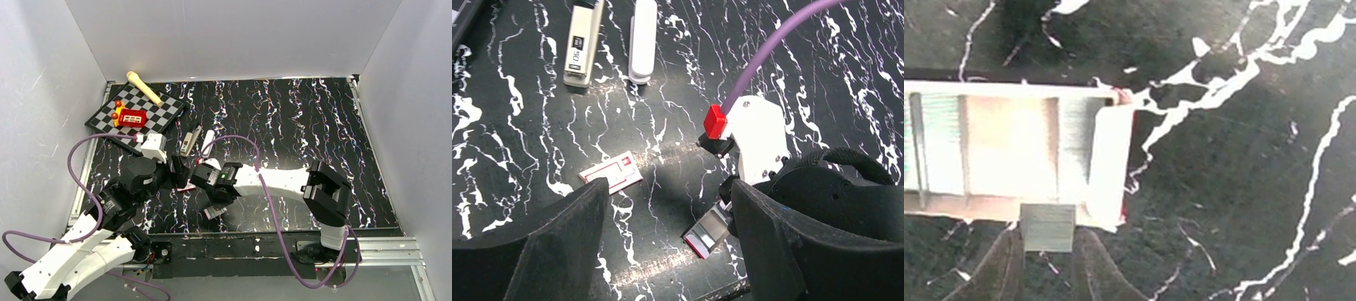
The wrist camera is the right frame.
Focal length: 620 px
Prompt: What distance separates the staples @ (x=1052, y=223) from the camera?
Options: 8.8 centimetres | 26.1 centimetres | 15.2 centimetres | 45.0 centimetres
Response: 15.2 centimetres

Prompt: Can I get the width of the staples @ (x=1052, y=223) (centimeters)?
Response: 1.3 centimetres

